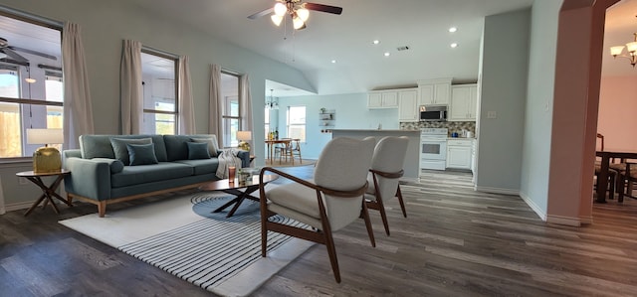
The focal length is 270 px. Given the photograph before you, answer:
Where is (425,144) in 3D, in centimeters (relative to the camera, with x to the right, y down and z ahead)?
(289, -11, 732)

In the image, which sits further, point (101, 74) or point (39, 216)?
point (101, 74)

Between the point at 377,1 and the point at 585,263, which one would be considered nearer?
the point at 585,263

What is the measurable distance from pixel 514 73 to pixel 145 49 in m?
5.85

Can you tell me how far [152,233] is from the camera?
2436 mm

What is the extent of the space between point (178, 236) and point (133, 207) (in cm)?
133

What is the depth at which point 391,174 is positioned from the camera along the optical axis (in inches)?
101

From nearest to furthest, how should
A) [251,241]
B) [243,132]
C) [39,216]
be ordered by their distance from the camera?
[251,241] → [39,216] → [243,132]

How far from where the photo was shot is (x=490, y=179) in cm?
438

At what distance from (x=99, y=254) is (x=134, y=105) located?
111 inches

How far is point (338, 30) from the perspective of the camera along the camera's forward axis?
16.2ft

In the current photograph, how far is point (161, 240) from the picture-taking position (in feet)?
7.50

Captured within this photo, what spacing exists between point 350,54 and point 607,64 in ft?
18.0

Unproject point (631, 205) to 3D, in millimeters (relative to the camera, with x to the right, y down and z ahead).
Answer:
(4203, 762, 3635)

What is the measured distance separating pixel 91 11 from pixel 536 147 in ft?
20.0

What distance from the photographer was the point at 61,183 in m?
3.45

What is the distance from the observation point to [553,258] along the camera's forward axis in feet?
6.71

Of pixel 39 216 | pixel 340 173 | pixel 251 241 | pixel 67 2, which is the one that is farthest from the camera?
pixel 67 2

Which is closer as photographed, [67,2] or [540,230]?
[540,230]

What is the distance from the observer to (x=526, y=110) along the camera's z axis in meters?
4.04

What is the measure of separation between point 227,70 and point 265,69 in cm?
120

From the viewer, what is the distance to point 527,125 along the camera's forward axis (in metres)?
3.93

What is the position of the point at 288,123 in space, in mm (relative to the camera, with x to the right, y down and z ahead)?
(-1164, -954, 10375)
